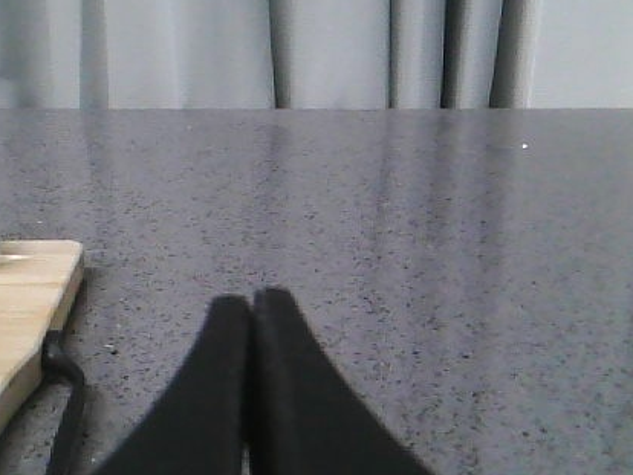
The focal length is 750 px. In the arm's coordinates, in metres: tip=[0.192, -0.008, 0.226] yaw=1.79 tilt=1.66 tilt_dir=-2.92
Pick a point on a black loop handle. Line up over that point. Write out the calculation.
Black loop handle: pixel (48, 434)
Going straight down, the gripper lands: below the image
Gap right in the image: about -0.082 m
Gap up in the image: about 0.127 m
Image right, in the arm's axes = (cos(yaw), sin(yaw)) = (cos(1.79), sin(1.79)) = (-0.217, 0.976)
Image up, in the arm's axes = (-sin(yaw), cos(yaw)) = (-0.976, -0.217)
Move = gap right * image right + gap up * image up = -0.082 * (-0.217, 0.976) + 0.127 * (-0.976, -0.217) = (-0.106, -0.108) m
Target = tip + move = (0.192, -0.008) + (-0.106, -0.108) = (0.086, -0.116) m
Length of the move = sqrt((-0.106)^2 + (-0.108)^2) = 0.151 m
Lined up before the move (within 0.02 m)? 0.151 >= 0.02, so no
